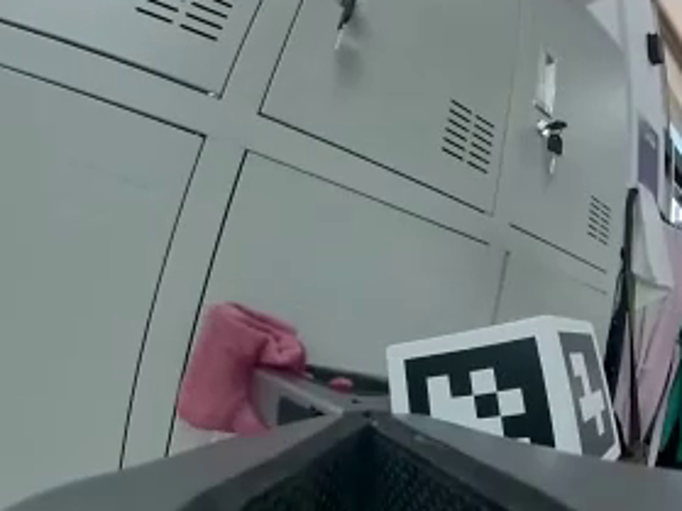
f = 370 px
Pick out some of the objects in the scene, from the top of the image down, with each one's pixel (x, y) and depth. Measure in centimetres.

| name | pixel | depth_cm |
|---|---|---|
| gray metal locker | [355, 275] | 30.3 |
| pink cloth | [233, 338] | 21.8 |
| white fiducial marker cube | [531, 380] | 11.3 |

